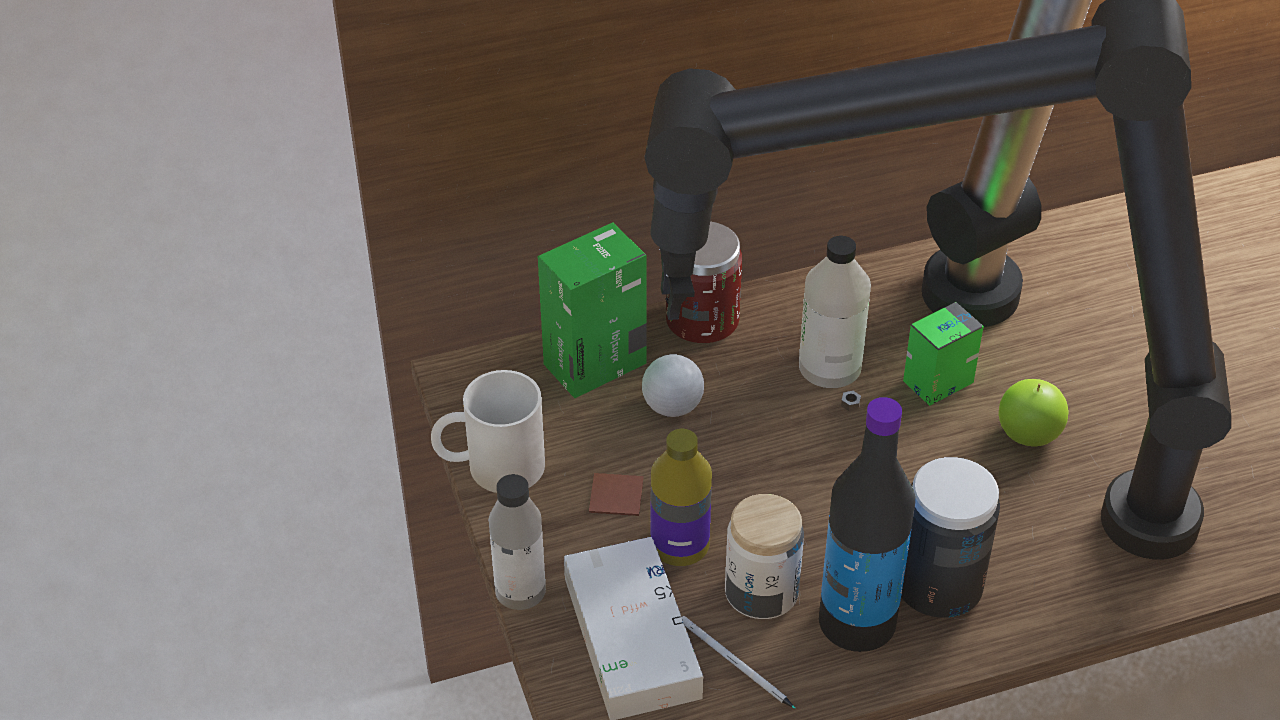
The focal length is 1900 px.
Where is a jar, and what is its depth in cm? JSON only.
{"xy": [764, 556], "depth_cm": 179.3}
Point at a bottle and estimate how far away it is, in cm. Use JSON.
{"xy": [834, 317], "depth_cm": 200.5}
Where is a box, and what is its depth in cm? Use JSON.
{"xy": [632, 628], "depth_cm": 180.8}
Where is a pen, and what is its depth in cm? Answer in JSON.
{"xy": [736, 662], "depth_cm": 181.8}
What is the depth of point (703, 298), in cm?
207.3
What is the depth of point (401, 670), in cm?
277.9
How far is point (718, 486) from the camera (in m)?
1.982
